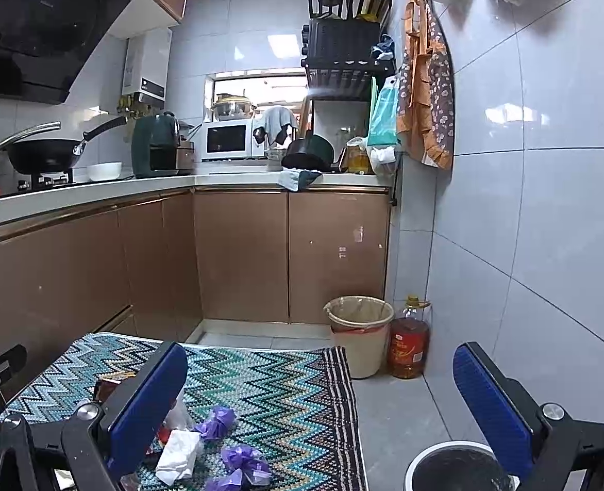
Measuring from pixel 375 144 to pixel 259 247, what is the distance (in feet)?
2.27

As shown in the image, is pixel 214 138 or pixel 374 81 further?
pixel 214 138

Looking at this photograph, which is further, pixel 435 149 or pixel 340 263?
pixel 340 263

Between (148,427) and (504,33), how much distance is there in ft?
3.08

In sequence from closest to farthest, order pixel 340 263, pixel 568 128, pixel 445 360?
pixel 568 128 → pixel 445 360 → pixel 340 263

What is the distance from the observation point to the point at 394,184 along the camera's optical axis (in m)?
1.25

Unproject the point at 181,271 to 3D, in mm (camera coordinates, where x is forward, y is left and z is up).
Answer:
(1318, 530, -111)

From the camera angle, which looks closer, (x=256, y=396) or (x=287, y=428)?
(x=287, y=428)

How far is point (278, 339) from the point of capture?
5.047 feet

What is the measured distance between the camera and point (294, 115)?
6.116 ft

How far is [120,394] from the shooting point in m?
0.08

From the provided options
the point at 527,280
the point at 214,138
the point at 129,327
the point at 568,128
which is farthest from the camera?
the point at 214,138

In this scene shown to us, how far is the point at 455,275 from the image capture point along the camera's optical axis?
974mm

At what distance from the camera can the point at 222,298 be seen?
5.057ft

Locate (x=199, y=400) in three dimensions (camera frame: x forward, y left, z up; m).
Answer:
(0.448, 0.167, -0.246)

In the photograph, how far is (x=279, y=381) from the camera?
1.672ft

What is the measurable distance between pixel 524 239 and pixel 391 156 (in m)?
0.62

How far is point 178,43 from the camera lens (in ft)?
5.79

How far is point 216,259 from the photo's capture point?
1.49 m

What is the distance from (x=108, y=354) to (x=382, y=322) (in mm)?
928

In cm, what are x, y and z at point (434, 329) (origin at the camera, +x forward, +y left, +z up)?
(114.6, -51.9, -33.0)

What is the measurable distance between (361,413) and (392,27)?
1.62m

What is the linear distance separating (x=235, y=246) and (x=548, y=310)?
1.28 meters
